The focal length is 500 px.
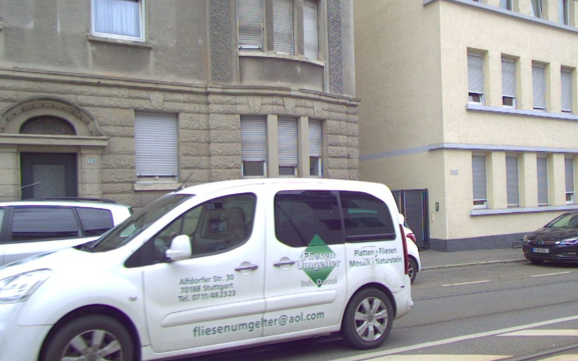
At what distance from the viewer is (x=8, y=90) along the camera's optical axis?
34.4 feet

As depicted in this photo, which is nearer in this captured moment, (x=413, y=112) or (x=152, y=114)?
(x=152, y=114)

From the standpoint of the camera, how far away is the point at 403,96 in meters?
17.1

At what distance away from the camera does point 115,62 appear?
11583 mm

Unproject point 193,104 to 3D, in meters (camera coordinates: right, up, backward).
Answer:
(-2.31, 1.77, -12.33)

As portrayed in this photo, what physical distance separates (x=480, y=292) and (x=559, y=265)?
5531 millimetres

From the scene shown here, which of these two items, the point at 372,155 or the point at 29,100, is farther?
the point at 372,155

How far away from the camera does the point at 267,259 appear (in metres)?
4.69

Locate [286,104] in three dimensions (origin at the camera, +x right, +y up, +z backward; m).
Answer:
(-0.05, 1.89, -13.04)

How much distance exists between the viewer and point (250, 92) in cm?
1270

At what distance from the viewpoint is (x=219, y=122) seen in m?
12.5

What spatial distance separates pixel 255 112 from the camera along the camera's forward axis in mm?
12956

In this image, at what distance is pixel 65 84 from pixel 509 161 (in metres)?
14.4

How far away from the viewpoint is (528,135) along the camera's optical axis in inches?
704

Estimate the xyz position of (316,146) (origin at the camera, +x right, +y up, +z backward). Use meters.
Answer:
(0.79, 0.90, -13.96)

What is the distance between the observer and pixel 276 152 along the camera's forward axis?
13.1 meters

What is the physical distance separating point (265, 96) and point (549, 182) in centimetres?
1197

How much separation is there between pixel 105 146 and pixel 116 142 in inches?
10.1

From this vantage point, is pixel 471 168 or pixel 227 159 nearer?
pixel 227 159

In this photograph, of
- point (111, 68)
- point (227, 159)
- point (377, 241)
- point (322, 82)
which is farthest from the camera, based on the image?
point (322, 82)

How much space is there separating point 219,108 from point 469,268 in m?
7.19

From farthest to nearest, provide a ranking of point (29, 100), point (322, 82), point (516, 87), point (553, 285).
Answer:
point (516, 87) > point (322, 82) > point (29, 100) > point (553, 285)

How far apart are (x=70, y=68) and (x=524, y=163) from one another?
582 inches
